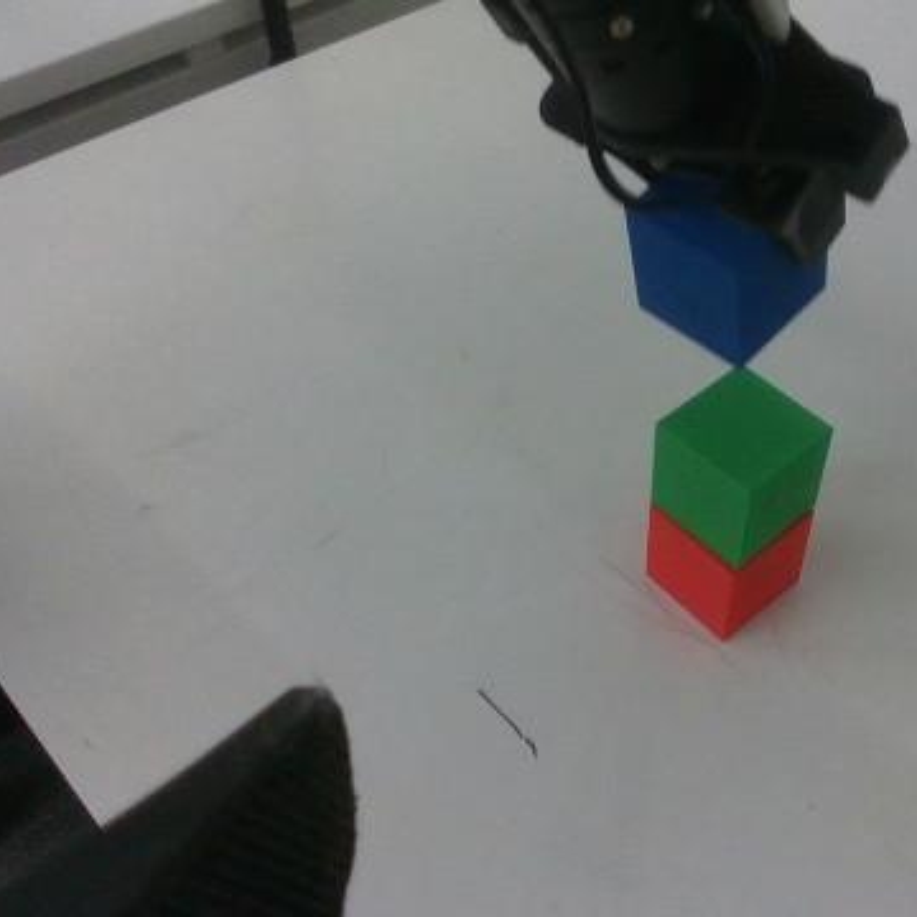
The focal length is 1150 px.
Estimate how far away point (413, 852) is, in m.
0.429
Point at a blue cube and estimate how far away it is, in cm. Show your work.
Pixel: (719, 271)
Edges: (628, 209), (788, 323)
Size in the image = √((788 - 628)² + (323 - 209)²) = 196 px
Real size ≈ 7.0 cm
Distance from the camera = focal length · real size / size in the image = 1150 · 7.0 / 196 = 41.1 cm
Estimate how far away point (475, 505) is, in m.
0.541
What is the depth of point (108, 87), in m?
0.822
